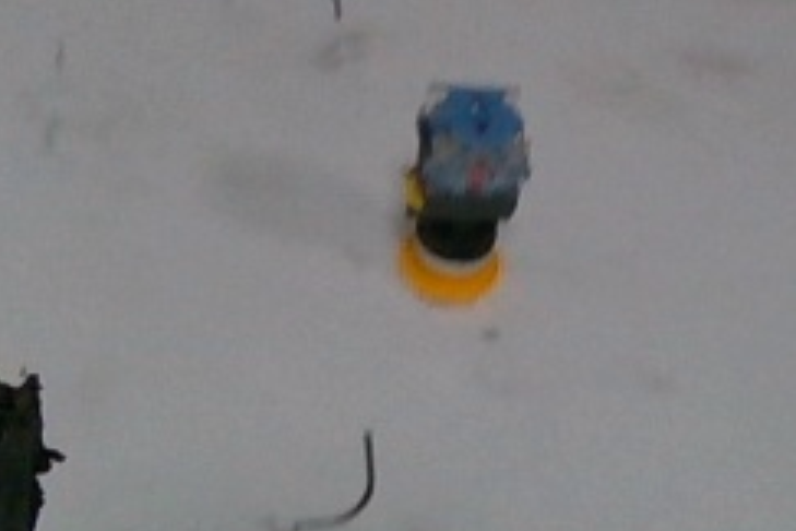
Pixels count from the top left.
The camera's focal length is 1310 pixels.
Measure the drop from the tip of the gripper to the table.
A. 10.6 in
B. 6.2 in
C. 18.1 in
A
